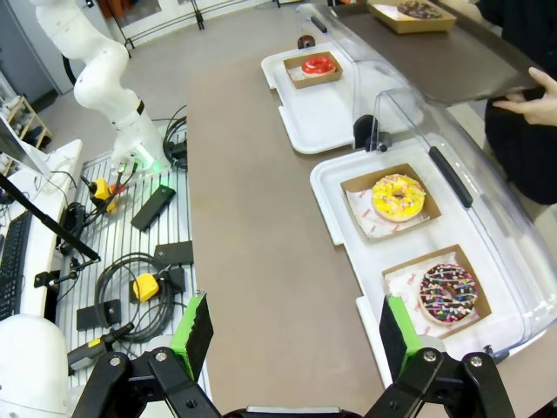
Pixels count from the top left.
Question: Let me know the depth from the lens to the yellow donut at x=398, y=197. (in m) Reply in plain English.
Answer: 0.527 m from the camera.

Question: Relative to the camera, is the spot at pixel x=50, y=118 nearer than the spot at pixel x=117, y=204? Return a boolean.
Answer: False

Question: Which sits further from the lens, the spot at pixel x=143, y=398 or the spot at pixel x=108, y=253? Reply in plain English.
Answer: The spot at pixel x=108, y=253 is further away.

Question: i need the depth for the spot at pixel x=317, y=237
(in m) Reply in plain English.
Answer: That's 0.552 m.

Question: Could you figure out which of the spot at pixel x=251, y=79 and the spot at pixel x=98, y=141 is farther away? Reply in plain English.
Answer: Looks like the spot at pixel x=98, y=141.

